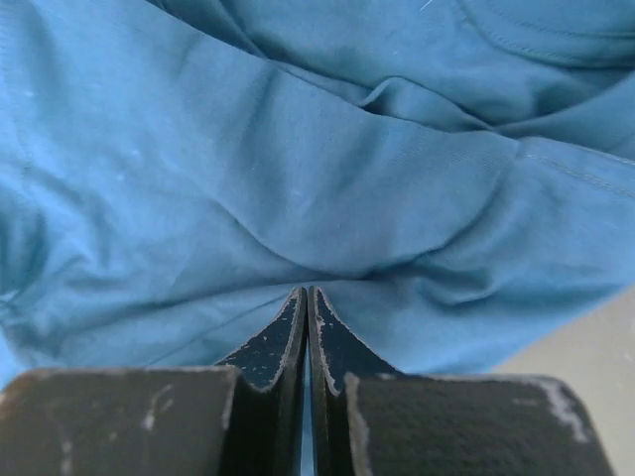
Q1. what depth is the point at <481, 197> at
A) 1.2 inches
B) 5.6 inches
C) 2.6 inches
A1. B

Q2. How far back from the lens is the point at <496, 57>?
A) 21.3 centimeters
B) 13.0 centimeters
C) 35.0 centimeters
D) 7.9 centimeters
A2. B

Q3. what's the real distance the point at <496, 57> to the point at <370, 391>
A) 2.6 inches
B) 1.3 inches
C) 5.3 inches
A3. C

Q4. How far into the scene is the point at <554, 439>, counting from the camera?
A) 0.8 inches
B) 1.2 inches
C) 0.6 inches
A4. B

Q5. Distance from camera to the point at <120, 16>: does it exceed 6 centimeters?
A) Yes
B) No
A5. A

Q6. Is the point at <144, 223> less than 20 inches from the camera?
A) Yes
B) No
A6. A

